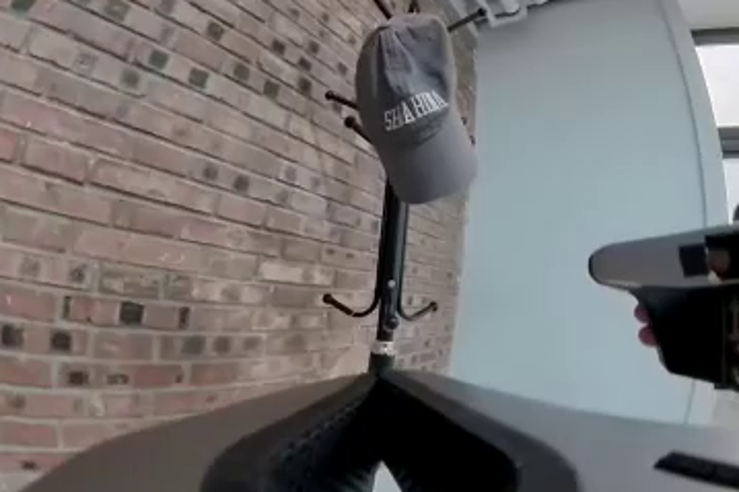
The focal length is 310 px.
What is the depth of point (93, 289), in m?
0.421
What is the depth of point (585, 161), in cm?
135.3
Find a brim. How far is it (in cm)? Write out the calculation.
Pixel: (441, 169)
Endpoints: (391, 185), (469, 144)
Apparent size = √((469 - 391)² + (185 - 144)²) = 88 px
True size ≈ 12.2 cm
Distance = focal length · true size / apparent size = 310 · 12.2 / 88 = 43.0 cm
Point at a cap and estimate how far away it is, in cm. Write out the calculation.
Pixel: (412, 124)
Endpoints: (362, 119), (454, 100)
Apparent size = √((454 - 362)² + (119 - 100)²) = 94 px
True size ≈ 12.7 cm
Distance = focal length · true size / apparent size = 310 · 12.7 / 94 = 41.9 cm
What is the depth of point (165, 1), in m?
0.488
